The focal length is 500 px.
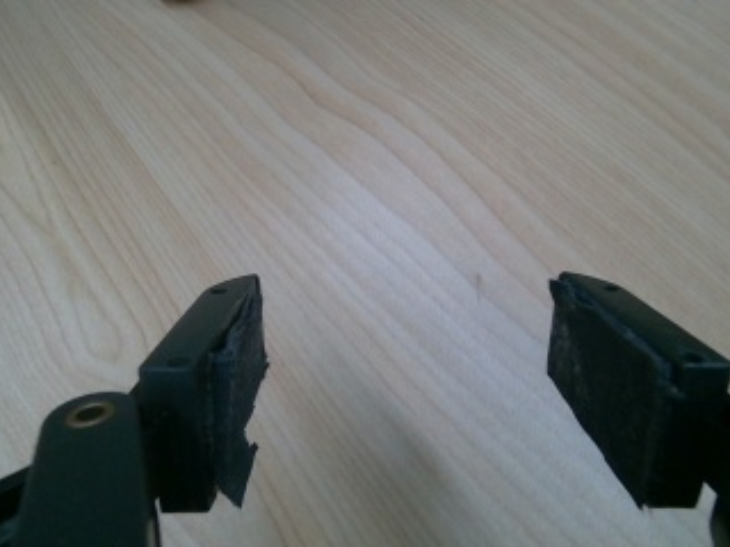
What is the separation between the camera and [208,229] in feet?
0.551

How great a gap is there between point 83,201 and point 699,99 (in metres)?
0.254

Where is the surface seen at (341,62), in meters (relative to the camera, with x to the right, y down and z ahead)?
(-0.010, -0.089, 0.209)

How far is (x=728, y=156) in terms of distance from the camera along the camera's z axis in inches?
7.99

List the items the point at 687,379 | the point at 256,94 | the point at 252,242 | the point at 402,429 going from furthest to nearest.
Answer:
1. the point at 256,94
2. the point at 252,242
3. the point at 402,429
4. the point at 687,379

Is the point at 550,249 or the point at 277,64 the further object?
the point at 277,64

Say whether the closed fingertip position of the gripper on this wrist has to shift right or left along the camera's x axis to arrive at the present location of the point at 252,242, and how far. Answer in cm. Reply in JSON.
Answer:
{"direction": "left", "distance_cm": 4.7}

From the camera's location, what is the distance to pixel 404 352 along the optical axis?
15.5cm

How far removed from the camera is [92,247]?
0.530ft

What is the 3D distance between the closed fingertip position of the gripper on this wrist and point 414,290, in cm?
5.3

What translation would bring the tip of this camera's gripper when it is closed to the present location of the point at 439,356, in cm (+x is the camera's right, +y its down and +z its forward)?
(1.5, 1.8, 4.3)

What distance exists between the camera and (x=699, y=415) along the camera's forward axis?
6.7 cm

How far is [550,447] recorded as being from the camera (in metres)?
0.145

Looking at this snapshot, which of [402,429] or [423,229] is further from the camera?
[423,229]

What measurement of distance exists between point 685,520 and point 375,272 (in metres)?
0.116

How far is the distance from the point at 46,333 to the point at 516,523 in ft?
0.482

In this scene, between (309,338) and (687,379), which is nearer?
(687,379)

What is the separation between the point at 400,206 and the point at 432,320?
4.4 centimetres

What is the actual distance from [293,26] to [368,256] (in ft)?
0.389

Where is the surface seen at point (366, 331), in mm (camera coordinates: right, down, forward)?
(0, 18, 157)

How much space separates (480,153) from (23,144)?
0.555 feet

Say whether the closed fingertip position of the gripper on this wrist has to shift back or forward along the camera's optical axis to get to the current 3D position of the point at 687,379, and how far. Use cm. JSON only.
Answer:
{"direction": "back", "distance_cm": 4.7}

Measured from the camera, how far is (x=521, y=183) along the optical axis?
188mm

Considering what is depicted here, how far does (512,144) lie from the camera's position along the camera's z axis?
19.6 centimetres

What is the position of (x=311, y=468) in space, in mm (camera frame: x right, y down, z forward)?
(-15, 54, 138)

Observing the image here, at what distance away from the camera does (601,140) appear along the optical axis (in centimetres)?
20.1

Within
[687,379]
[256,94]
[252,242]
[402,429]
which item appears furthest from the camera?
[256,94]
